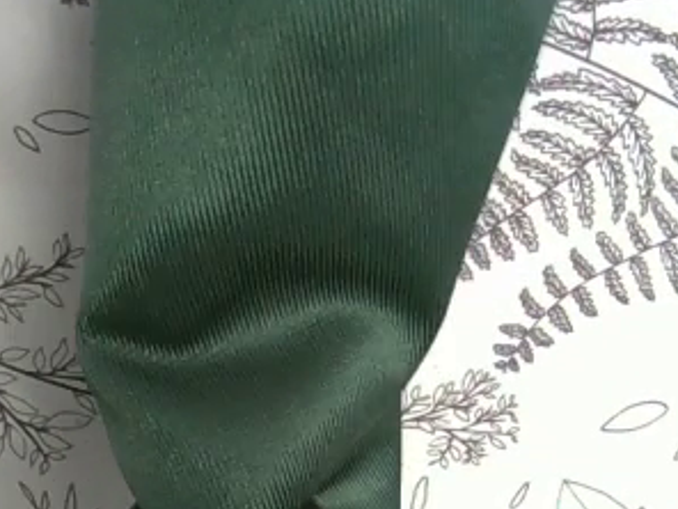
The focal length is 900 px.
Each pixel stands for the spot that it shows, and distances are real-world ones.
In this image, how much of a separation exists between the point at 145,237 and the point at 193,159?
0.038 ft

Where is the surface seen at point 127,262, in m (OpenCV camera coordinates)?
(-0.027, 0.001, 0.115)

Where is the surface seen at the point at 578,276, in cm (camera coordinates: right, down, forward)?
(3.9, 0.4, 15.5)

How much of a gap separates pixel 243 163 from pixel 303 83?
0.48 inches

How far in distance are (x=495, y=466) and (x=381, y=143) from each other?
6.8 centimetres

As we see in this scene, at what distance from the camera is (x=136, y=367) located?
116mm

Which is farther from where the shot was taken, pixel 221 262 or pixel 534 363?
pixel 534 363

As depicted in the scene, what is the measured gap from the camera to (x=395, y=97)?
120 mm

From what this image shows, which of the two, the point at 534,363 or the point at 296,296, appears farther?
the point at 534,363

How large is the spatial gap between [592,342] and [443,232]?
1.74 inches

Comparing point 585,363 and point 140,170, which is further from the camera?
point 585,363

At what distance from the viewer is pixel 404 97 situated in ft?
0.397

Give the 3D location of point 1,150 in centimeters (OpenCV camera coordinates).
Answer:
(-4.9, -1.5, 12.9)

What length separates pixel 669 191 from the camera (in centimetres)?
15.5

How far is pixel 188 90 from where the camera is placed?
116mm

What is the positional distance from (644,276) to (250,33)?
0.268ft

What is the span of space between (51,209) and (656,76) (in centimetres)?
9.5

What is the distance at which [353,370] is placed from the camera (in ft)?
0.405

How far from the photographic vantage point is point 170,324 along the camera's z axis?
0.384 feet

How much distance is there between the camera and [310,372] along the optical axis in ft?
0.396

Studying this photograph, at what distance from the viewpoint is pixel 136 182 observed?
11.6 cm
